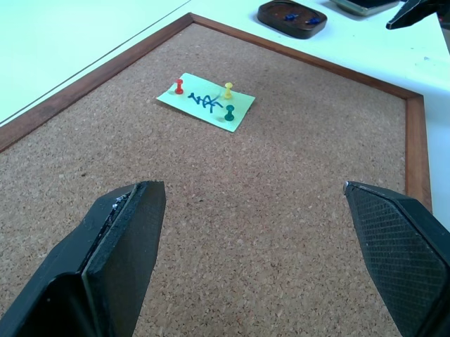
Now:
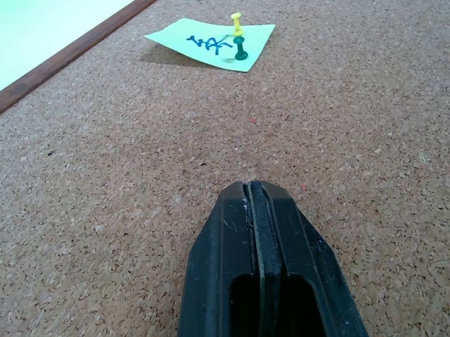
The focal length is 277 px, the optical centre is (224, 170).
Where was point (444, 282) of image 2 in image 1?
[331, 288]
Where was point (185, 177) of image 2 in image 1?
[189, 209]
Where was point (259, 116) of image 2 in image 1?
[239, 170]
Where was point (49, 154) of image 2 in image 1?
[83, 175]
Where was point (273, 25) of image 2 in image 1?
[254, 97]
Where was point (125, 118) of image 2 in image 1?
[142, 154]
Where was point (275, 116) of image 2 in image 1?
[250, 171]
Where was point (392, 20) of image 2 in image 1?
[332, 109]
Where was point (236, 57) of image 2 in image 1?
[225, 118]
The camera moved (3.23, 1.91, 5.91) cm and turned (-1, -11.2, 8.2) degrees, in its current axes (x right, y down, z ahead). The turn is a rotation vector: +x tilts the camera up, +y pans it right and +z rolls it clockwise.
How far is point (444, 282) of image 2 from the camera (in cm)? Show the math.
Same point in image 1: (331, 288)
Lens distortion: small
Without the rotation = (331, 288) rotated by (1, 11.2, -8.2) degrees = (416, 273)
Parallax in x = 416 − 444 = -28 px
Pixels from centre = 416 − 224 = 192 px
Depth = (focal length × move right − pixels from centre × move ahead) ÷ parallax = (277 × 3.23 − 192 × 5.91) ÷ (-28) = (894.71 − 1134.72) ÷ (-28) = -240.01 ÷ (-28) = 8.6 cm
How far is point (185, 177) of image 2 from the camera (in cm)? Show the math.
Same point in image 1: (189, 209)
Lens distortion: small
Without the rotation = (189, 209) rotated by (1, 11.2, -8.2) degrees = (249, 205)
Parallax in x = 249 − 185 = 64 px
Pixels from centre = 249 − 224 = 25 px
Depth = (focal length × move right − pixels from centre × move ahead) ÷ parallax = (277 × 3.23 − 25 × 5.91) ÷ 64 = (894.71 − 147.75) ÷ 64 = 746.96 ÷ 64 = 11.7 cm
